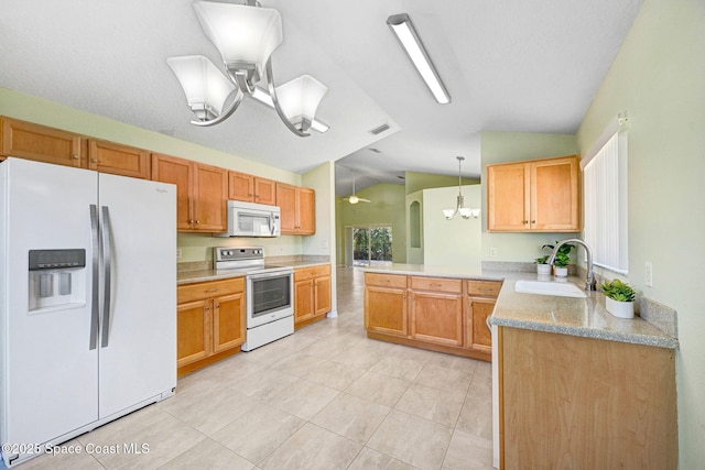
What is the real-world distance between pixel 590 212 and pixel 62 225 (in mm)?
3927

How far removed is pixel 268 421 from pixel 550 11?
3060 mm

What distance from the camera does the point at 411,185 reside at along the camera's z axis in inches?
337

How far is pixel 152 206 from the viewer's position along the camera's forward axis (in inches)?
90.4

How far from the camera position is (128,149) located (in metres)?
2.67

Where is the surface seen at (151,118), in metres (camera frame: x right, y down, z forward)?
(-1.98, -1.15, 2.86)

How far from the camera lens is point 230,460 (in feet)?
5.60

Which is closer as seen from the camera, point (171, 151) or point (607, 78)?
point (607, 78)

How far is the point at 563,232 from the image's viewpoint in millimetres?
3186

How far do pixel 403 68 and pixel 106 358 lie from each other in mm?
3149

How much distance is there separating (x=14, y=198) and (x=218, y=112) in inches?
51.7

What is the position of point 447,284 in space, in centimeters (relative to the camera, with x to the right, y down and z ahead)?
(104, 54, 317)

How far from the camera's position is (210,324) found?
2.96 meters

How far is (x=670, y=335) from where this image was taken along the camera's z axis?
46.4 inches

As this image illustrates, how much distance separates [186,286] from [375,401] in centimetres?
199

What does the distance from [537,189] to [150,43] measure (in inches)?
143

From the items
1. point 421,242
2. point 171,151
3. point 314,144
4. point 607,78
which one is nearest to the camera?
point 607,78

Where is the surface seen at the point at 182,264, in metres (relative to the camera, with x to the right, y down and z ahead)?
(-1.97, 0.35, 3.36)

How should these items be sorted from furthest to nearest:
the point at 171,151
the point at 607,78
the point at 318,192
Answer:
the point at 318,192 > the point at 171,151 > the point at 607,78

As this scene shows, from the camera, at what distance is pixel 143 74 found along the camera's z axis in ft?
7.70

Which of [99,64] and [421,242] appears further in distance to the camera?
[421,242]

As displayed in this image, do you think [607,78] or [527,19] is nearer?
[527,19]

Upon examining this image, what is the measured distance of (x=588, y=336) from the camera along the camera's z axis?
4.22 ft
